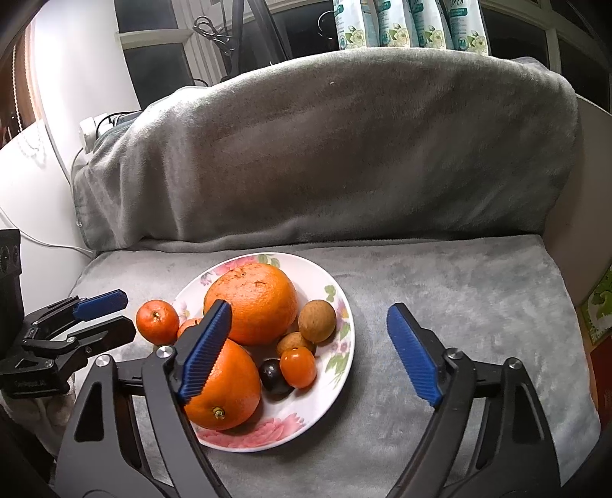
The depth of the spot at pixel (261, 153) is 8.3 in.
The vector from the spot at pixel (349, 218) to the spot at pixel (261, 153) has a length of 4.4 in.
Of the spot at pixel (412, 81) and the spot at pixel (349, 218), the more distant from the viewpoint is the spot at pixel (349, 218).
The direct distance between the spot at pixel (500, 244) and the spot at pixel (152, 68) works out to 43.1 in.
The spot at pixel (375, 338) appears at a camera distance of 6.7 in.
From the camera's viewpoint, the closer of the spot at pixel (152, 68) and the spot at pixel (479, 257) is the spot at pixel (479, 257).
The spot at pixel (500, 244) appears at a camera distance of 7.6 in.
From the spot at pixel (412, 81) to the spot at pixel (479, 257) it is 7.0 in.
